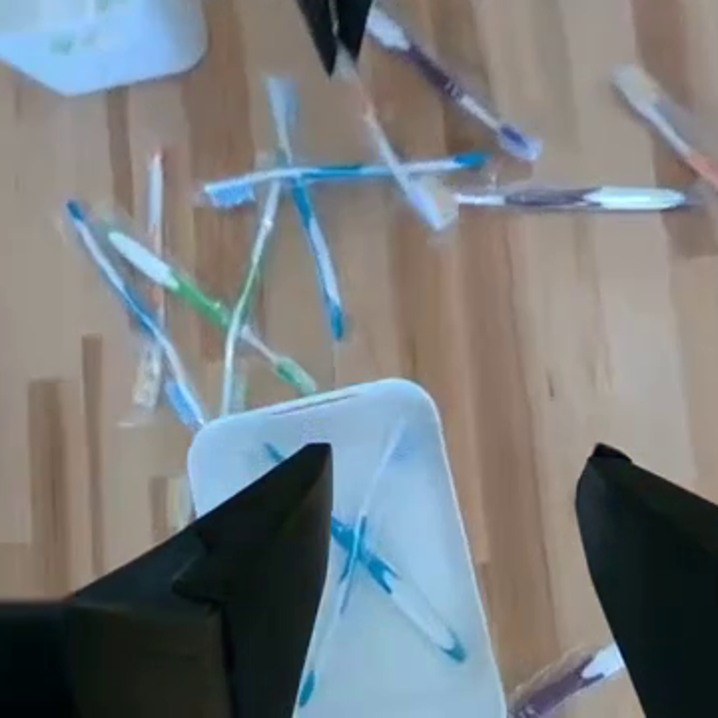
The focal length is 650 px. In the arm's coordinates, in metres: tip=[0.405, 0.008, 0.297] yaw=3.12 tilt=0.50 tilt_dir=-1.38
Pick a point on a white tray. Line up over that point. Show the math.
White tray: at (415, 427)
Going straight down, the gripper lands at: (467, 453)
Offset right in the picture ≈ -0.032 m
Offset up in the picture ≈ 0.016 m
Picture right, in the arm's axes = (cos(yaw), sin(yaw)) = (cos(3.12), sin(3.12)) = (-1.000, 0.022)
Picture up, in the arm's axes = (-sin(yaw), cos(yaw)) = (-0.022, -1.000)
Move = offset right × picture right + offset up × picture up = -0.032 × (-1.000, 0.022) + 0.016 × (-0.022, -1.000) = (0.032, -0.017) m
Target = tip + move = (0.405, 0.008) + (0.032, -0.017) = (0.437, -0.009) m
Length of the move = √(0.032² + (-0.017)²) = 0.036 m
Lined up already (within 0.02 m)? 0.036 ≥ 0.02, so no
